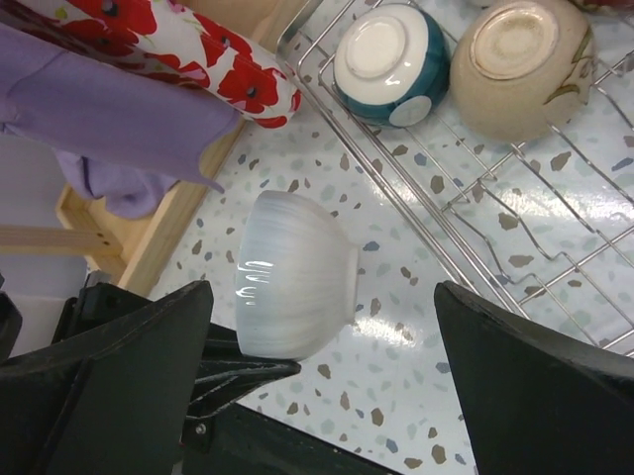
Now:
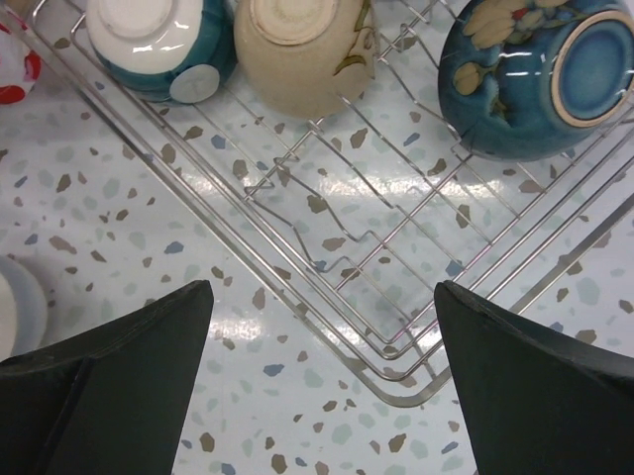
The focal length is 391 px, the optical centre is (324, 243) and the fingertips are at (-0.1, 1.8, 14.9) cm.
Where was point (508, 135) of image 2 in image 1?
out of view
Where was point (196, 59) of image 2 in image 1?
[416, 92]
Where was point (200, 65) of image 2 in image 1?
[418, 96]
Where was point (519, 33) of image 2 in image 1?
out of view
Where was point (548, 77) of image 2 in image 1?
out of view
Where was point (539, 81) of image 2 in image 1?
out of view
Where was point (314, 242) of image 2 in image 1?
[501, 257]
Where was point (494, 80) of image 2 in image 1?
out of view
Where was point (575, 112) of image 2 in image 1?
out of view
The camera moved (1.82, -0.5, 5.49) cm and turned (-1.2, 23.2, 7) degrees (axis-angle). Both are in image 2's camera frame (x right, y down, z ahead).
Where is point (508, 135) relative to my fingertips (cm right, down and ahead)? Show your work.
In image 1: out of view, so can't triangulate
Depth by eye ≈ 24.0 cm
Right of the camera = (x − centre x) × depth ÷ focal length = (508 − 324) × 24.0 ÷ 391 = 11.3 cm
Down from the camera = (y − centre y) × depth ÷ focal length = (135 − 243) × 24.0 ÷ 391 = -6.6 cm
Offset = (right, down, depth) − fingertips = (11.3, -6.6, 24.0) − (-0.1, 1.8, 14.9) = (11.4, -8.4, 9.1) cm
Between the fingers? no
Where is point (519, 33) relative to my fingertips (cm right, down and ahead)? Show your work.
In image 1: out of view, so can't triangulate
Depth by eye ≈ 21.4 cm
Right of the camera ≈ 10.8 cm
Down from the camera ≈ -11.7 cm
Offset = (right, down, depth) − fingertips = (10.8, -11.7, 21.4) − (-0.1, 1.8, 14.9) = (10.9, -13.5, 6.5) cm
Between the fingers? no
